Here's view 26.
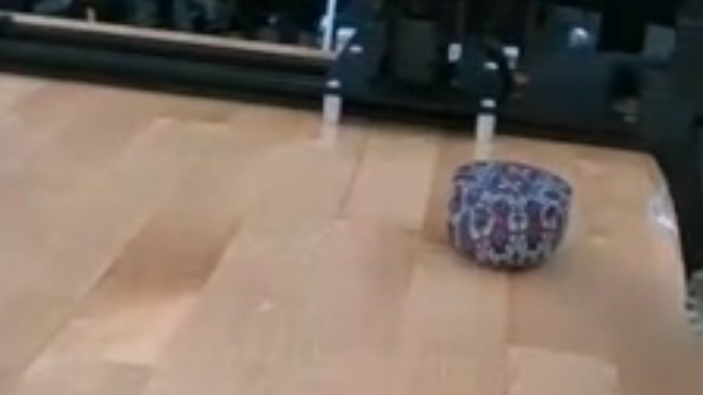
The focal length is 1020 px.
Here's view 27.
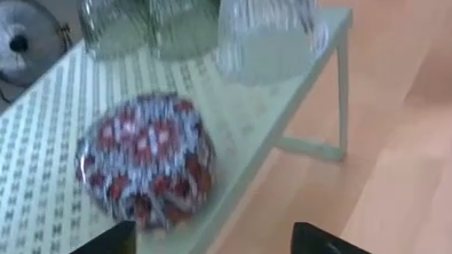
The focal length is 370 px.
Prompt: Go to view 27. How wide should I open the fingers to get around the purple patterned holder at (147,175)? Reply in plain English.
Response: The real width of the purple patterned holder at (147,175) is roughly 57 millimeters.

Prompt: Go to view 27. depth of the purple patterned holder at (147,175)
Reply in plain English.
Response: The estimated depth of the purple patterned holder at (147,175) from the camera is 151 millimeters.

